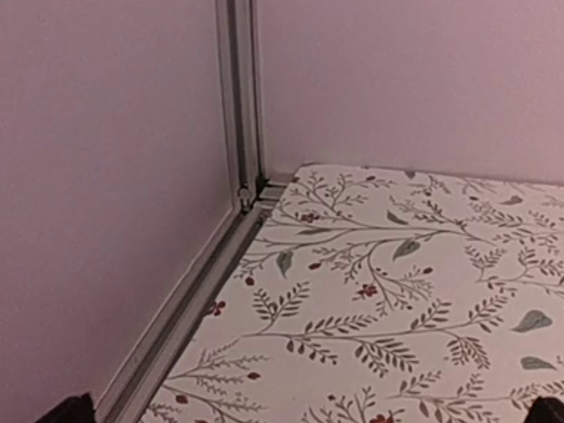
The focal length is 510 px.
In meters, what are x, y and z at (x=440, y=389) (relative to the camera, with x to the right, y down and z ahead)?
(0.090, 0.104, 0.269)

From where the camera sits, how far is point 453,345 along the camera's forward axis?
0.298 meters

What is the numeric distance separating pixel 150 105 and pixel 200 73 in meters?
0.091

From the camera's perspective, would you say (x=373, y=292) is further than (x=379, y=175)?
No

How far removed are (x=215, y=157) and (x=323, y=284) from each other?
191 mm

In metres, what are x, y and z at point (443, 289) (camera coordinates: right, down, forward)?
(0.114, 0.056, 0.345)

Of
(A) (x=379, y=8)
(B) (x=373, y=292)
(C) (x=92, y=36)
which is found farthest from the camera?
(A) (x=379, y=8)

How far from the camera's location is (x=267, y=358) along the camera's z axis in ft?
0.987

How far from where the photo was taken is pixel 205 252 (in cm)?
46.9

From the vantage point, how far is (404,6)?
1.395 ft

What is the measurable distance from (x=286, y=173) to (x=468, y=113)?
0.203 m

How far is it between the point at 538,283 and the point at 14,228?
347 mm

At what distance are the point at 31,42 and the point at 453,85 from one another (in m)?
0.367

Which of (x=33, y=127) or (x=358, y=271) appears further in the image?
(x=358, y=271)

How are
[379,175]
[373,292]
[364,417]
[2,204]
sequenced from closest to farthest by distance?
[2,204], [364,417], [373,292], [379,175]

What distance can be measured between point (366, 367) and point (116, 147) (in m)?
0.214

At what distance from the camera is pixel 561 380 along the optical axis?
26.0 cm

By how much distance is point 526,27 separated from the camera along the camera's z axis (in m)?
0.401

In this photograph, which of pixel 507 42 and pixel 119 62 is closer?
pixel 119 62

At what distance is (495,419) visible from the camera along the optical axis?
245 mm

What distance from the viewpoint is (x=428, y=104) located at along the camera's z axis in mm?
466

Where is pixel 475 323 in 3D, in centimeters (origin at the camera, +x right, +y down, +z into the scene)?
(12.7, 7.5, 31.2)

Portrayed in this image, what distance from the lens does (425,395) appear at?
267 mm
